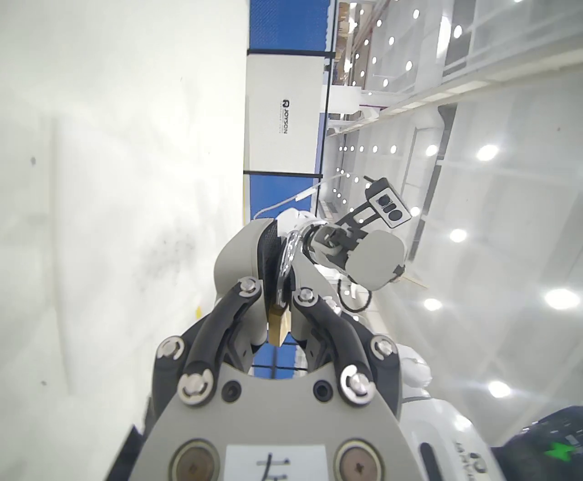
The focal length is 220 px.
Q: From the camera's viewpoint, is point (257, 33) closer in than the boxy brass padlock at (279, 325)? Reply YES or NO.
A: NO.
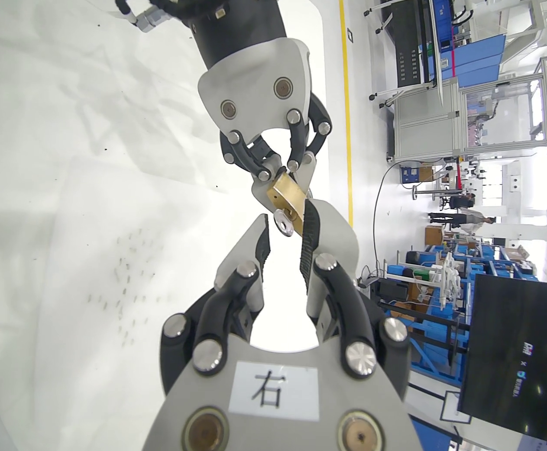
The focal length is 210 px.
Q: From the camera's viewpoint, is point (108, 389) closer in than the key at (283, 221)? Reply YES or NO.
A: NO.
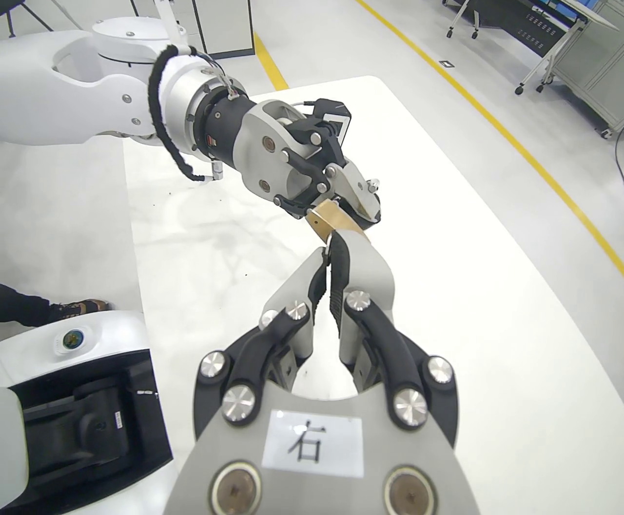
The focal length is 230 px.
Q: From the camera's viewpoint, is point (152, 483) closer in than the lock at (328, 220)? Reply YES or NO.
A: NO.
